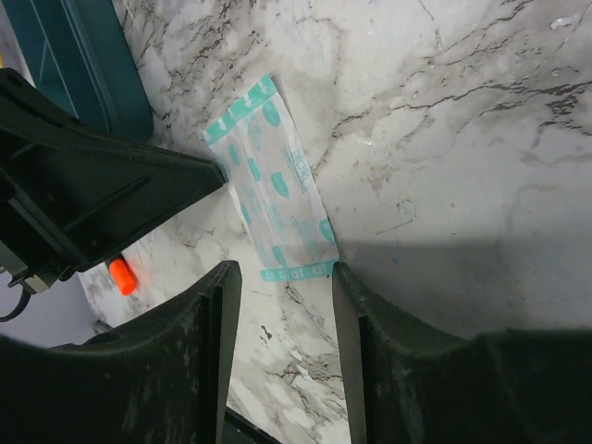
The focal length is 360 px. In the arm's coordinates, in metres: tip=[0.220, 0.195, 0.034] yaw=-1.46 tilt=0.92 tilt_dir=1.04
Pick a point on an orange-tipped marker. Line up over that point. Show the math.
Orange-tipped marker: at (122, 275)
Where the gripper would land: (321, 255)
Offset right in the image ≈ -0.279 m
Offset up in the image ≈ -0.116 m
Image right, in the arm's axes = (cos(yaw), sin(yaw)) = (cos(-1.46), sin(-1.46)) = (0.111, -0.994)
Image up, in the arm's axes = (-sin(yaw), cos(yaw)) = (0.994, 0.111)
Move = offset right × image right + offset up × image up = -0.279 × (0.111, -0.994) + (-0.116) × (0.994, 0.111) = (-0.146, 0.264) m
Target = tip + move = (0.220, 0.195) + (-0.146, 0.264) = (0.074, 0.459) m
Distance to move = √((-0.146)² + 0.264²) = 0.302 m
Lined up already (within 0.02 m)? 0.302 ≥ 0.02, so no
